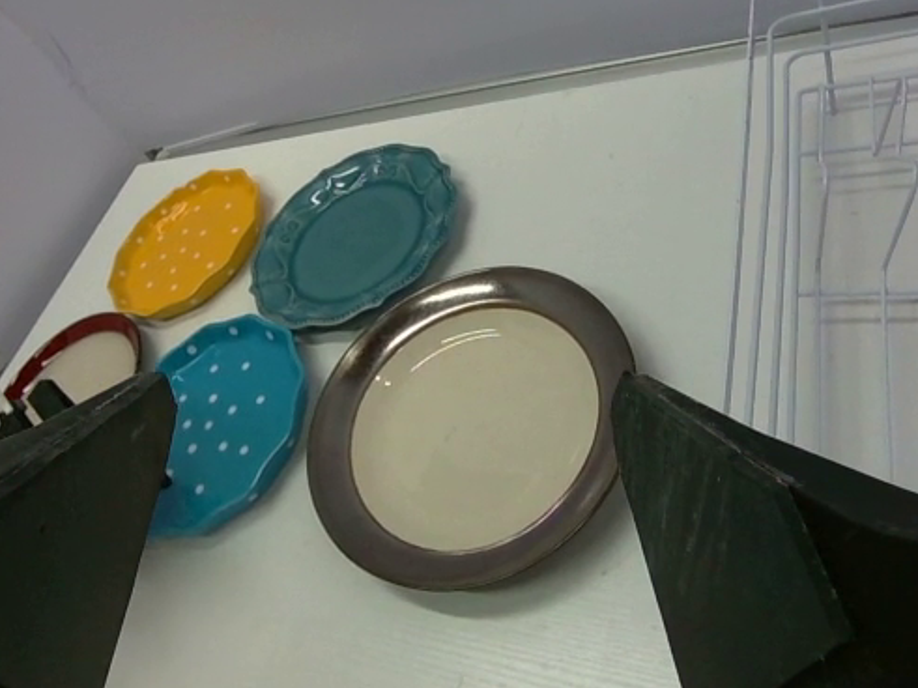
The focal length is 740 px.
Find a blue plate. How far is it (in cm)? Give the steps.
Location: (359, 232)
Edges: (257, 302), (448, 171)
Size in the image = √((448 − 257)² + (302 − 171)²) = 232 px
True size ≈ 20.2 cm
Distance from the camera = focal length × true size ÷ size in the image = 740 × 20.2 ÷ 232 = 64.4 cm
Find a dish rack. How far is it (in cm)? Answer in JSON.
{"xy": [862, 292], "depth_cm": 40.9}
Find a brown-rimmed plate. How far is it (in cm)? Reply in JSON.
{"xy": [462, 447], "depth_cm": 46.8}
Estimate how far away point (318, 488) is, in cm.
48.3
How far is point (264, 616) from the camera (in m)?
0.475
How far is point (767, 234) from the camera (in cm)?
46.3
